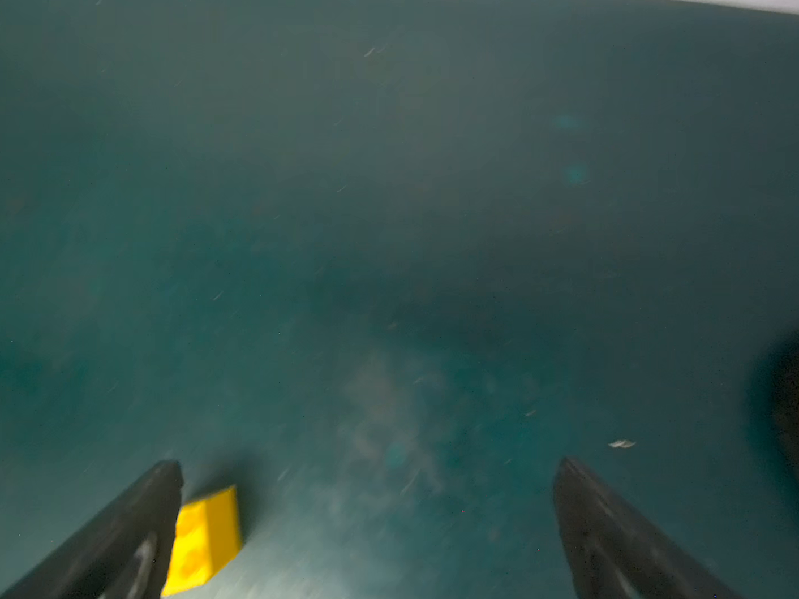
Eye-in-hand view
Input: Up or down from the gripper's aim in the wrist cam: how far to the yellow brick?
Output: 11 cm down.
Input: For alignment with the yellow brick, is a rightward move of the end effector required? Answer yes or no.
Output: No.
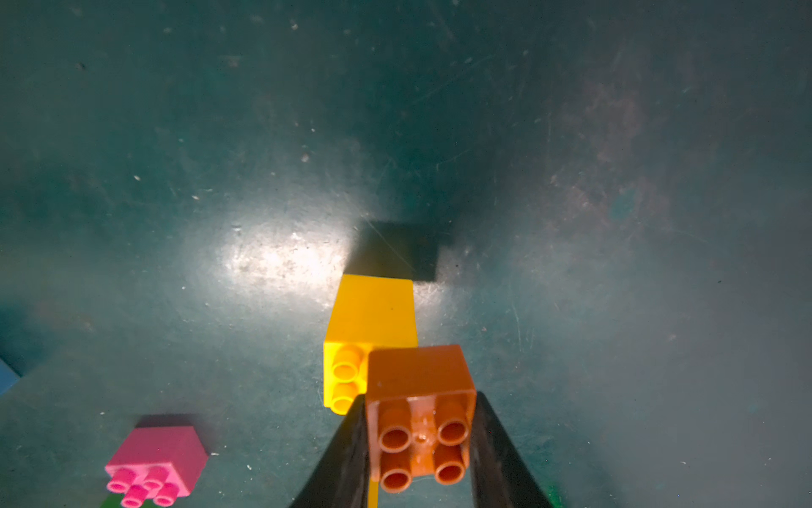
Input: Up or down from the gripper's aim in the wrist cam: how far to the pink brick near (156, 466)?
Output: 7 cm down.
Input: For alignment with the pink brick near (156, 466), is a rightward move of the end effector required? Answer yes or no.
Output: No.
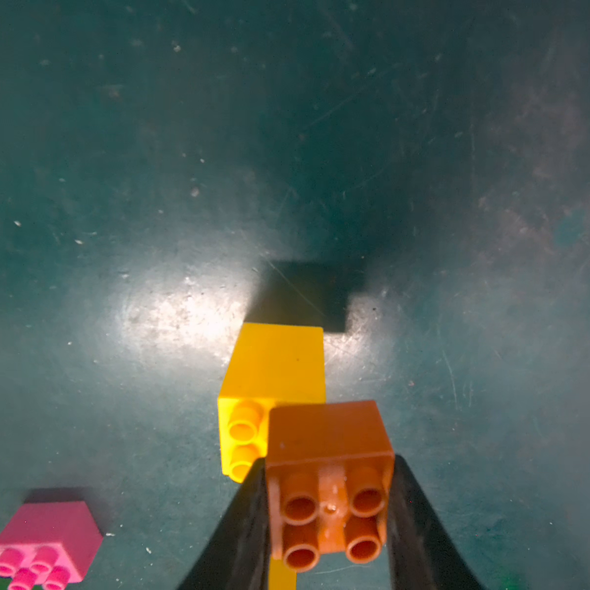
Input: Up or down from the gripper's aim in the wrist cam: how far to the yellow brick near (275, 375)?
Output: 2 cm up.
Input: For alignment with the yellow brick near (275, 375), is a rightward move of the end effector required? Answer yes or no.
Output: No.
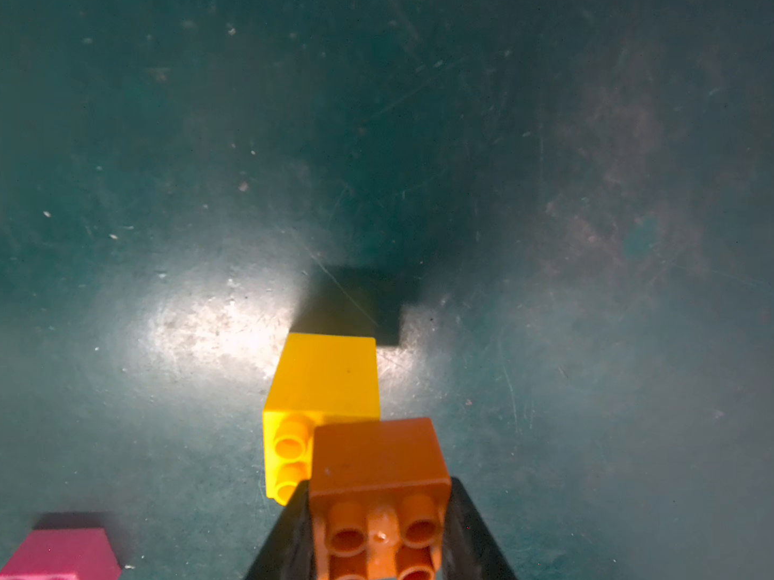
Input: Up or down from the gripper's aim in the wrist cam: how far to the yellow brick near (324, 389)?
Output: 2 cm up.
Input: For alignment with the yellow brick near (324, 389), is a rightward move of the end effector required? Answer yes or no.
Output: No.
